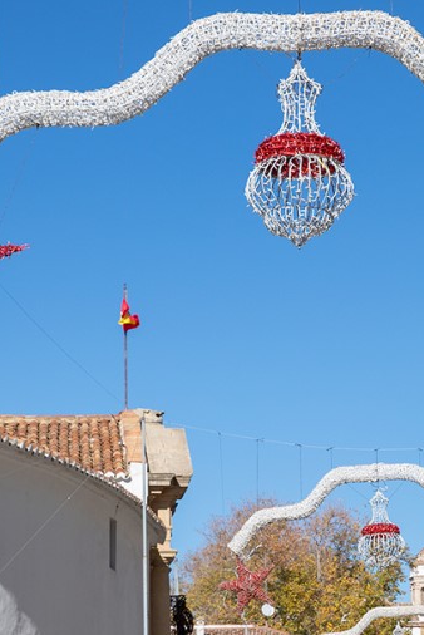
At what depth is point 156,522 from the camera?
35.8 m

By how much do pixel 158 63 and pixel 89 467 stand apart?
61.4 feet

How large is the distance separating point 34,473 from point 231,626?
53808 millimetres

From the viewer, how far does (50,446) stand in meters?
35.5

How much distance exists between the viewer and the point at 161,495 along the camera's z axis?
37.0 m

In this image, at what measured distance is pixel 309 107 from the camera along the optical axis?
16.4 metres

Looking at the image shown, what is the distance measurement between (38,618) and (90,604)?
273cm

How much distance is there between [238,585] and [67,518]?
77.7 feet

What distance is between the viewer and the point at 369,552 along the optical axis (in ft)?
167

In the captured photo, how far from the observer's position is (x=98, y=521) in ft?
97.3

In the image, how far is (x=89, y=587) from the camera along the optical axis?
94.7 ft

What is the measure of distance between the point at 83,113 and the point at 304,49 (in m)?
2.13

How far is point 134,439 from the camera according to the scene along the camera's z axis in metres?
35.2

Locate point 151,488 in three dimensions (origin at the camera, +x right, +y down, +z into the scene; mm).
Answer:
(-1317, 3697, 36361)

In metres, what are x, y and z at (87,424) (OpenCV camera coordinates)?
(-2.72, 2.34, 36.91)

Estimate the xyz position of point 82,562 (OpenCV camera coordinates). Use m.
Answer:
(-2.20, 4.15, 28.49)

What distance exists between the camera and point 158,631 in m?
36.2
